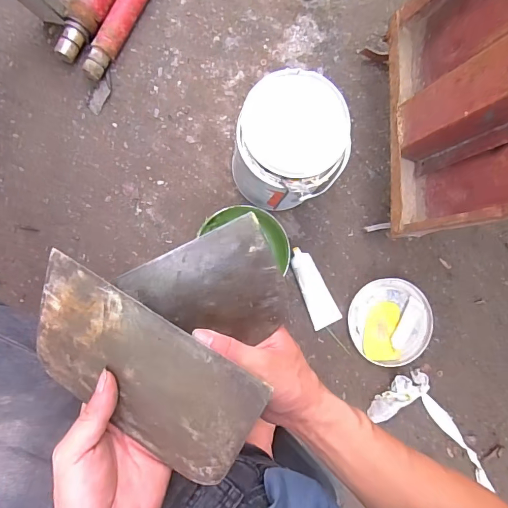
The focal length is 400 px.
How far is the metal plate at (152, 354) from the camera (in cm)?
29.4
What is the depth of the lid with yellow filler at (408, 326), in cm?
72.0
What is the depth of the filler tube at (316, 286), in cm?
70.9
